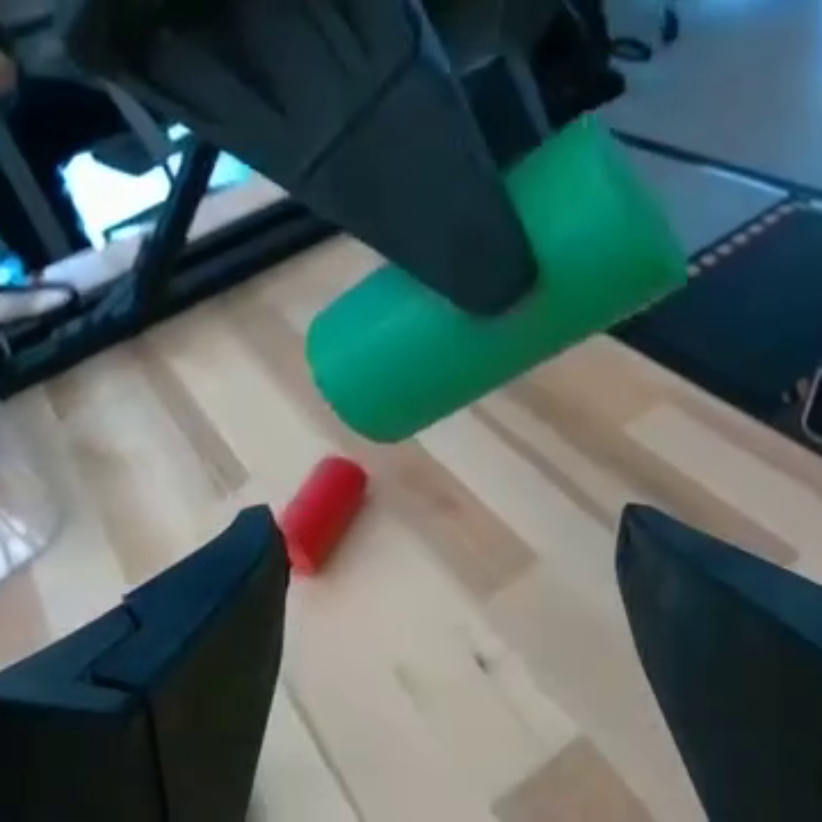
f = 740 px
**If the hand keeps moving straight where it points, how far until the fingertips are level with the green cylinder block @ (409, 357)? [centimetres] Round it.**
2 centimetres from the fingertips.

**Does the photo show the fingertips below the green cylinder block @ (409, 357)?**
Yes.

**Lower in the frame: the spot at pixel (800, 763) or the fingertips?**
In the frame, the spot at pixel (800, 763) appears lower than the fingertips.

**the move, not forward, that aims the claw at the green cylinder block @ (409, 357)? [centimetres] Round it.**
1 centimetre to the left and 2 centimetres up.

